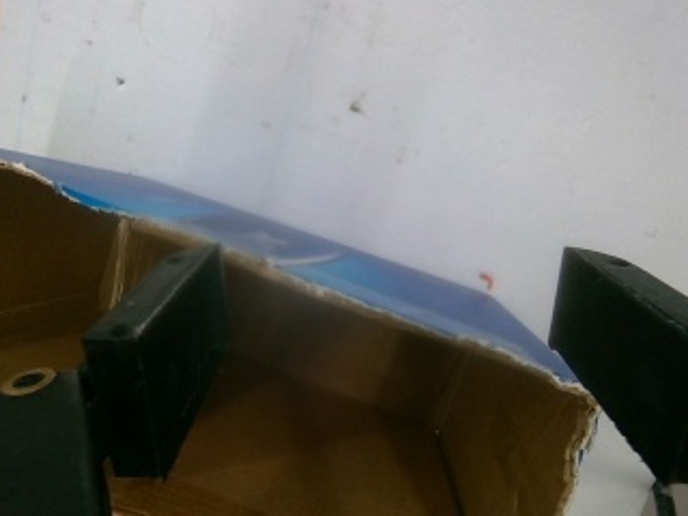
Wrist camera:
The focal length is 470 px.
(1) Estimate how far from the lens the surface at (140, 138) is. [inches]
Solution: 12.0 inches.
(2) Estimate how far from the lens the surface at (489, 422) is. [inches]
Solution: 8.7 inches.
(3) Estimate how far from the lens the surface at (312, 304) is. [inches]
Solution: 11.9 inches.
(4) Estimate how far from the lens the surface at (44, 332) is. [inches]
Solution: 10.0 inches.
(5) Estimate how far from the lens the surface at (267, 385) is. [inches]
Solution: 11.0 inches.
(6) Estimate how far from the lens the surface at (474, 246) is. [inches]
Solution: 11.5 inches.
